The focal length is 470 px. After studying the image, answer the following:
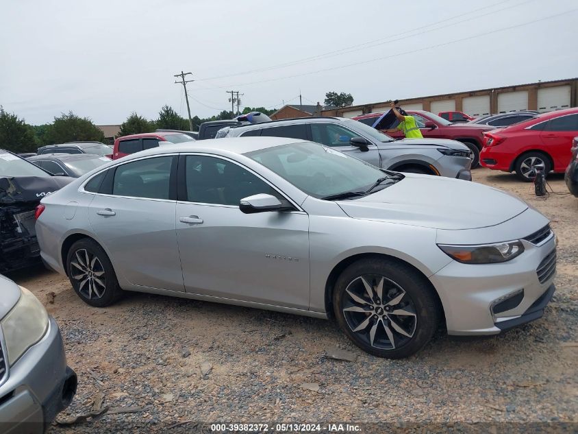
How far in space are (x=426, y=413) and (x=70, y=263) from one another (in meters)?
3.74

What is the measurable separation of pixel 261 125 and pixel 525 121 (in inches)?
227

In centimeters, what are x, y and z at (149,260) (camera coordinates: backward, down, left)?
(-428, 40, 127)

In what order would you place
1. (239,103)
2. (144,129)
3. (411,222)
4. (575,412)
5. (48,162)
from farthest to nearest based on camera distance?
(239,103), (144,129), (48,162), (411,222), (575,412)

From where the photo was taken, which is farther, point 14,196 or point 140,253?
point 14,196

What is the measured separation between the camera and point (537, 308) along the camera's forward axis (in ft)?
10.3

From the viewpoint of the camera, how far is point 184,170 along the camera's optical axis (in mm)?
4251

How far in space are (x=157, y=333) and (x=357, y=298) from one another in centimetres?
189

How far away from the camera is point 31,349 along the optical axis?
7.89 feet

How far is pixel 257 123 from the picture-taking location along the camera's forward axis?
8711mm

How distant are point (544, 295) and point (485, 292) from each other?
1.99 ft

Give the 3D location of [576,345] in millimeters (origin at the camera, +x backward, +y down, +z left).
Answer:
(-3284, 897, -2018)

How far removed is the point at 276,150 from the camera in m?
4.30

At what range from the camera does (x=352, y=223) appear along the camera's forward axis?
3.34m

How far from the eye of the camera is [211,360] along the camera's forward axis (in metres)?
3.59

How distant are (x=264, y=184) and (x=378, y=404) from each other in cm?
184

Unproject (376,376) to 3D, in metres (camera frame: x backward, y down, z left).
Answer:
(-3.17, 1.07, -0.59)

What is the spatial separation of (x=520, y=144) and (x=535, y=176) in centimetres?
117

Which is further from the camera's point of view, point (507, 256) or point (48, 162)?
point (48, 162)

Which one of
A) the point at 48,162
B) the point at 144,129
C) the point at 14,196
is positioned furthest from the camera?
the point at 144,129

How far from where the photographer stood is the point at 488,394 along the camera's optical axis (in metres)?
2.87

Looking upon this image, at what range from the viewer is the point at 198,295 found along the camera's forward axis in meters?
4.12

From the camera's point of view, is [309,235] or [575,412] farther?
[309,235]
